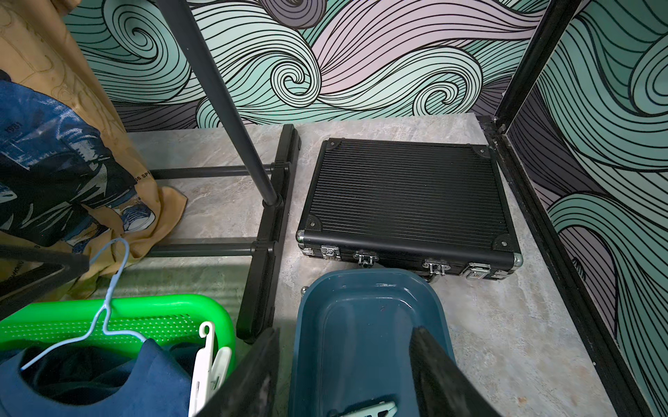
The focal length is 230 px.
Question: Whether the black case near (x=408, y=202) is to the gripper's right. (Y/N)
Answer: Y.

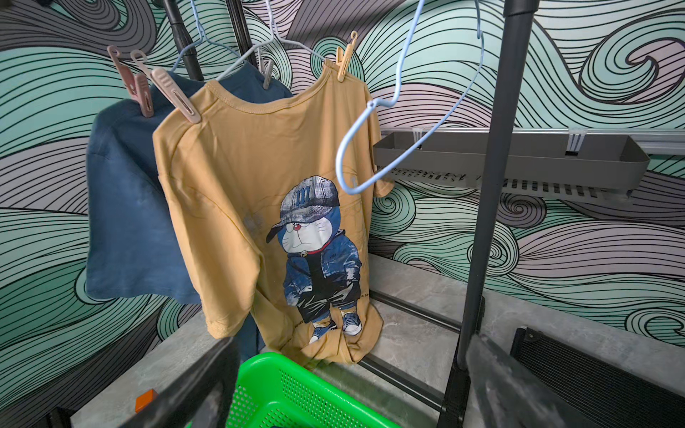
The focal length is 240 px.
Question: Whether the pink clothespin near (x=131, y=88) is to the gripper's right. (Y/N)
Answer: N.

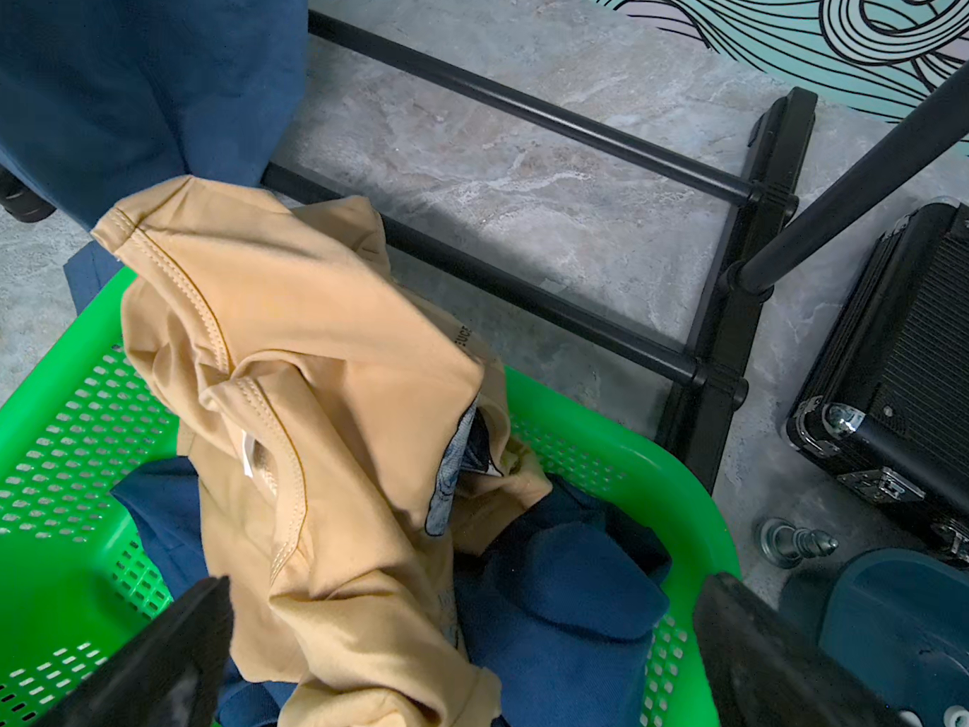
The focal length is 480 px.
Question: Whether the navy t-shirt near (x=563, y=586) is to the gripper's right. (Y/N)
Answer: Y.

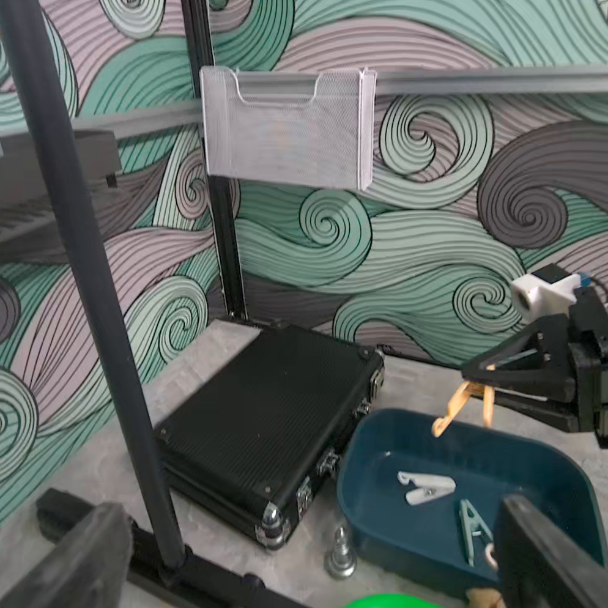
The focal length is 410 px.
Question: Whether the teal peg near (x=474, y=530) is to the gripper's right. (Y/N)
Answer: Y.

